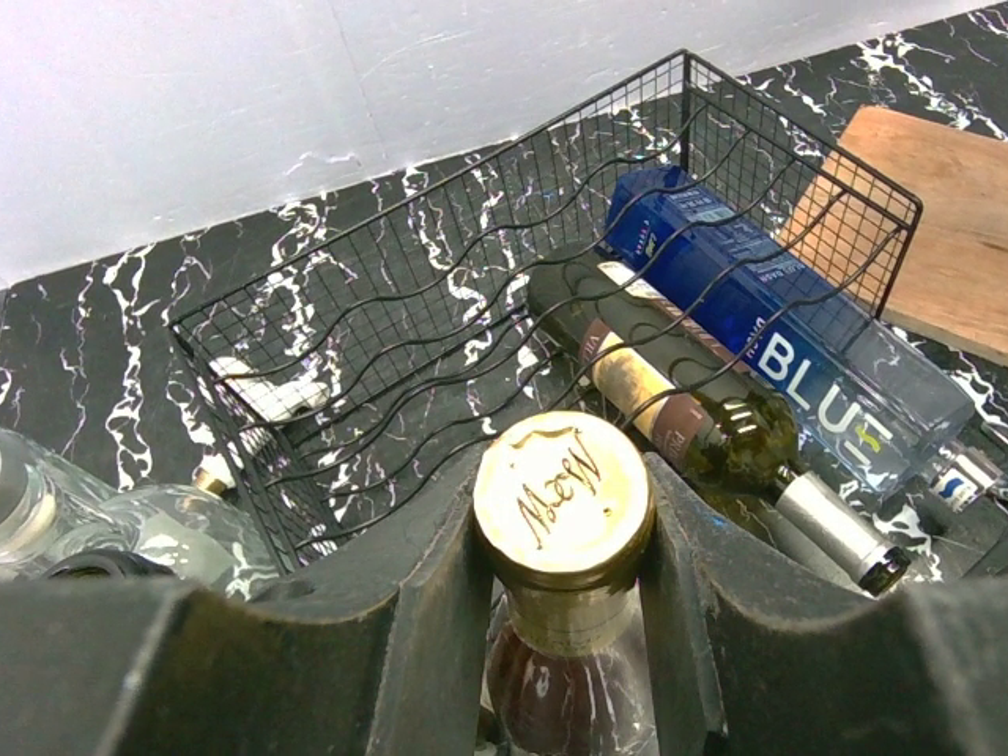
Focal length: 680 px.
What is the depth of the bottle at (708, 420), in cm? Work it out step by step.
Physical size ~ 28.4 cm
Opposite edges: (528, 296), (910, 560)
Apparent size = sqrt((910 - 528)**2 + (560 - 296)**2) = 464 px
Depth = focal length * physical size / apparent size = 680 * 28.4 / 464 = 41.6 cm
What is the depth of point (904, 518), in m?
0.421
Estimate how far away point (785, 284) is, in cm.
42.8
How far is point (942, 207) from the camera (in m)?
0.539
